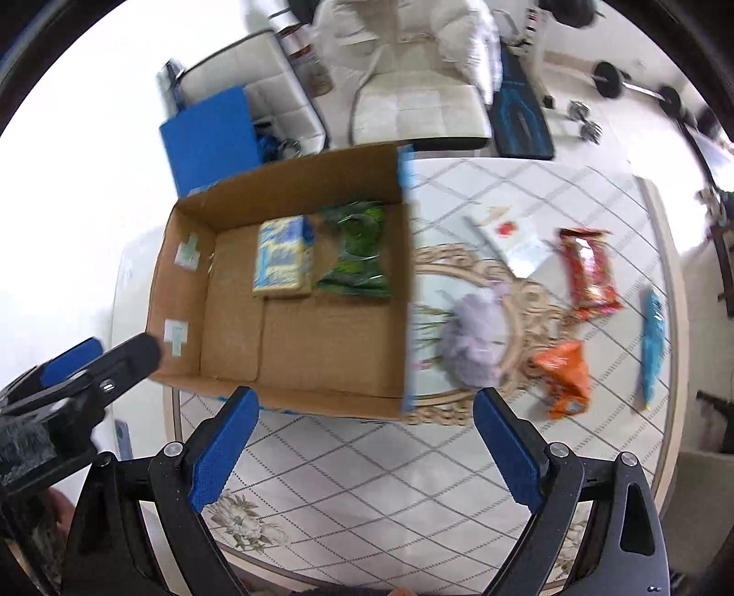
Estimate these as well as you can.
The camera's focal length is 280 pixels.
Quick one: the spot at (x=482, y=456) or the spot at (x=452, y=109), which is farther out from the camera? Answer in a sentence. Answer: Checking the spot at (x=452, y=109) against the spot at (x=482, y=456), the farther from the camera turns out to be the spot at (x=452, y=109).
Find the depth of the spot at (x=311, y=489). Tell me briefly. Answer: The depth at the spot at (x=311, y=489) is 31.0 cm.
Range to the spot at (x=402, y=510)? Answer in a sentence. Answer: The range from the camera to the spot at (x=402, y=510) is 27.8 cm.
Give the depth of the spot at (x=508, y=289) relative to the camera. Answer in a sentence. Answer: The z-distance from the camera to the spot at (x=508, y=289) is 29.0 cm.
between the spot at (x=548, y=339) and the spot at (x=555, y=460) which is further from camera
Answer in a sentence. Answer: In this photo, of the spot at (x=548, y=339) and the spot at (x=555, y=460), the more distant one is the spot at (x=548, y=339).
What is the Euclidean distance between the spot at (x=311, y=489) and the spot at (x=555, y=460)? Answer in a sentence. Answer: Measured in 3D, the distance from the spot at (x=311, y=489) to the spot at (x=555, y=460) is 33.4 cm.
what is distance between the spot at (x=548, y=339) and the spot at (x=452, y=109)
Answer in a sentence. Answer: The distance from the spot at (x=548, y=339) to the spot at (x=452, y=109) is 74.4 cm.
